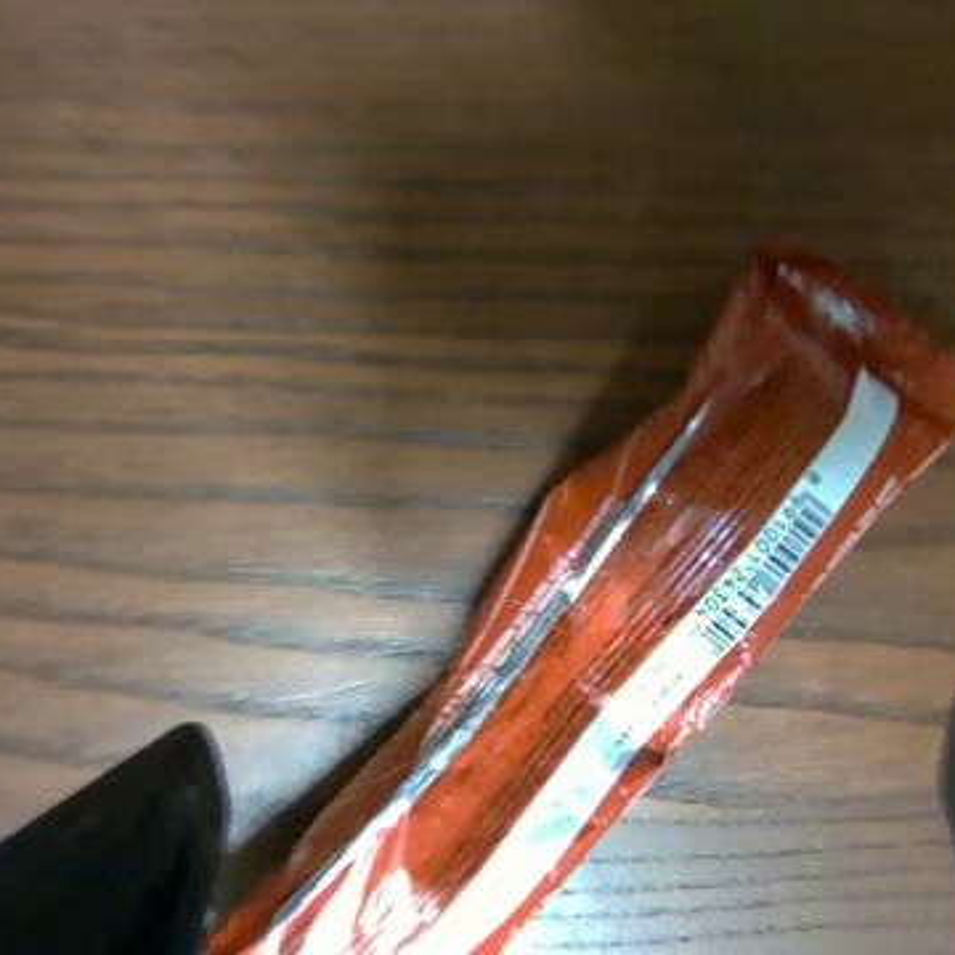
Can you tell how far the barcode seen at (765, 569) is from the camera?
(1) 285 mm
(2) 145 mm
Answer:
(2)
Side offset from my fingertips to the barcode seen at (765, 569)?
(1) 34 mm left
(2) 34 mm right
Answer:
(2)
